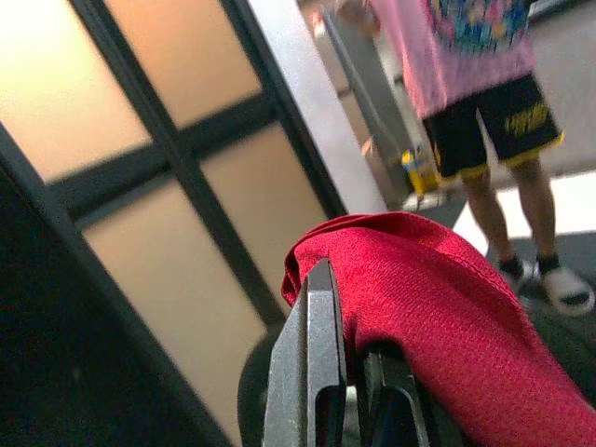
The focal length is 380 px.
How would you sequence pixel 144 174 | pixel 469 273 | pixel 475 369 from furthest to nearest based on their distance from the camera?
pixel 144 174, pixel 469 273, pixel 475 369

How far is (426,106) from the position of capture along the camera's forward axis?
3.702 feet

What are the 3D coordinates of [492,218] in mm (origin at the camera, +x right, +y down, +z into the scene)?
(635, -5, 1234)

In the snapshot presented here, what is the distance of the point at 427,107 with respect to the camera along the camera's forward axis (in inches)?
44.32

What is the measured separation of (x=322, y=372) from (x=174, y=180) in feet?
2.892

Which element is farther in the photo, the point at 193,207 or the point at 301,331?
the point at 193,207

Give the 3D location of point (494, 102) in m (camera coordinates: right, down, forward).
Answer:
(0.551, -0.330, 1.058)

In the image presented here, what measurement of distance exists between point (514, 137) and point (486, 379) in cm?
119.8

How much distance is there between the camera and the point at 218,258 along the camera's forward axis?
931 mm

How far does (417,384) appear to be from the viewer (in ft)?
0.215

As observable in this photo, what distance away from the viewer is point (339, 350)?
6.8cm

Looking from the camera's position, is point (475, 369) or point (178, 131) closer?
point (475, 369)

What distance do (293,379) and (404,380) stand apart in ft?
0.063

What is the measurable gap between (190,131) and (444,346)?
36.97 inches

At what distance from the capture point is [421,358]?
6.6 cm

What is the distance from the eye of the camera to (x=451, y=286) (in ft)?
0.270

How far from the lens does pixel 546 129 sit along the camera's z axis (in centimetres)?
105.5

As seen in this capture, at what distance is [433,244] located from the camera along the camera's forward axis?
0.113m

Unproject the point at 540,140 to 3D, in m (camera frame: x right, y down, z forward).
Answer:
(0.682, -0.225, 1.058)

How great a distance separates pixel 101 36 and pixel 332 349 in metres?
0.961

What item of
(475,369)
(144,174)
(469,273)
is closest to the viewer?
(475,369)

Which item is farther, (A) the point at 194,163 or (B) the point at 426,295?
(A) the point at 194,163
